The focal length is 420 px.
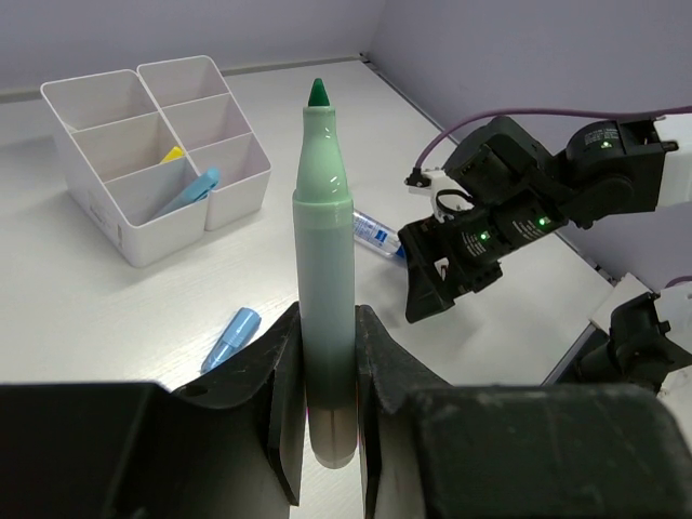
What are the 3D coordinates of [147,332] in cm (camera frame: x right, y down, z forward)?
(-20.2, 6.7, 42.2)

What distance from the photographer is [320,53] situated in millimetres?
893

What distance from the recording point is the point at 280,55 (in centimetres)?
82.7

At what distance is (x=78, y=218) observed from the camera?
472 millimetres

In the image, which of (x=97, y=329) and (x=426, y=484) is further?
(x=97, y=329)

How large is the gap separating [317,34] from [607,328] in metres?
0.76

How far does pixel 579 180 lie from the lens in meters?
0.35

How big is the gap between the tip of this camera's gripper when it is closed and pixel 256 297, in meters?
0.35

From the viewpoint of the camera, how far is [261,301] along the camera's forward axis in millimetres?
487

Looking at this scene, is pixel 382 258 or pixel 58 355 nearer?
pixel 58 355

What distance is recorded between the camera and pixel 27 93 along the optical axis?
1.877 feet

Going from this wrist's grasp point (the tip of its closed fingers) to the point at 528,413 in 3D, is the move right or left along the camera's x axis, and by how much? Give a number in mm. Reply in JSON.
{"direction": "right", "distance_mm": 20}

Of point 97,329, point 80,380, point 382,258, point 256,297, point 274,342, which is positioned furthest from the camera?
point 382,258

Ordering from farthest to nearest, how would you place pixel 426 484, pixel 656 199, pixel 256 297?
pixel 256 297 → pixel 656 199 → pixel 426 484

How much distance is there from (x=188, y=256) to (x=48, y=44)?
35.9 centimetres

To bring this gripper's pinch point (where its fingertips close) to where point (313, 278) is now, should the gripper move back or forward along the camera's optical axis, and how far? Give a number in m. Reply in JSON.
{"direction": "back", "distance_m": 0.045}

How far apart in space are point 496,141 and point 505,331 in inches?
12.34

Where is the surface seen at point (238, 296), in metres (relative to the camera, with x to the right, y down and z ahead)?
(-0.126, 0.036, 0.481)

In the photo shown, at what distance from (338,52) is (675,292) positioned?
2.563 feet

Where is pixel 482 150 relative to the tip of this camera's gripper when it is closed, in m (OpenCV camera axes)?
(0.122, -0.116, 0.216)

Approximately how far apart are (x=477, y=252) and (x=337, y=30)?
2.186 ft

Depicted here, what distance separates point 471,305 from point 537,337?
10.7cm

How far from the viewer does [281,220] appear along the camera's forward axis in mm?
573

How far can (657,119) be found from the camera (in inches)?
13.13

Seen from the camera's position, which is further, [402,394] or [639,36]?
[639,36]

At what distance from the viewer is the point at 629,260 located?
2.487 ft

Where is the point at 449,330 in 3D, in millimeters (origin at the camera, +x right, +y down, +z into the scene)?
(131, 85, 553)
